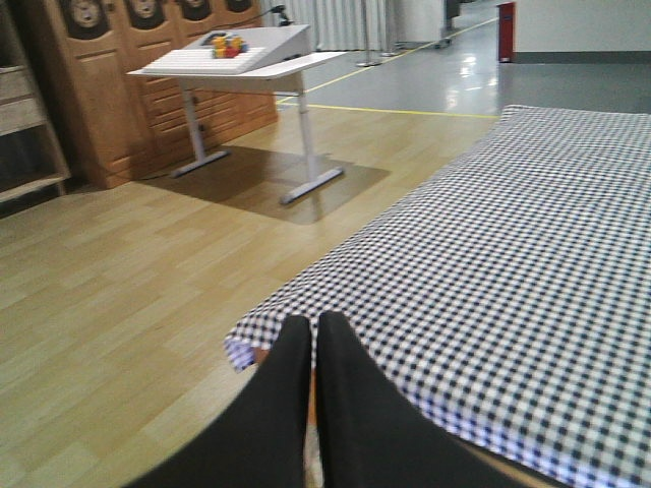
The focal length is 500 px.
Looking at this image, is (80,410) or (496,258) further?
(80,410)

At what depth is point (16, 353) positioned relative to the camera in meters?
1.781

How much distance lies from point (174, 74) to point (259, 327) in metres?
2.152

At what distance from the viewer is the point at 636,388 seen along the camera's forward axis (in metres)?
0.655

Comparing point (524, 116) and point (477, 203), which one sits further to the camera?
point (524, 116)

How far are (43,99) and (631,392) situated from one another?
133.37 inches

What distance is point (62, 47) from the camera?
9.257 ft

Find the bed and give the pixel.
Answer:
(510,233)

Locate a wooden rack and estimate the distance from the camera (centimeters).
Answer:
[21, 112], 290.1 centimeters

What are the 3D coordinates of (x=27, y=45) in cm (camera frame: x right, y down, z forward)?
(-168.4, -105.8, 300.5)

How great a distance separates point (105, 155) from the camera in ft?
10.302

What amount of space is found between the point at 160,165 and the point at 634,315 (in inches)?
123.49

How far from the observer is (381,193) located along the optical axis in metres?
2.619

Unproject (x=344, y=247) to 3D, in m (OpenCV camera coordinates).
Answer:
(0.069, 0.053, 1.121)

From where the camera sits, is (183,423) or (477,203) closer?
(477,203)

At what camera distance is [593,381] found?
67.5cm

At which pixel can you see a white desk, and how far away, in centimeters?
(244, 56), 257.3 centimeters

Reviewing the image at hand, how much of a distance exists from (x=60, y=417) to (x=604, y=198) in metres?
1.547

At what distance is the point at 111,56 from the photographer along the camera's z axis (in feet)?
10.031

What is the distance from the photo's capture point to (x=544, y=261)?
940 millimetres
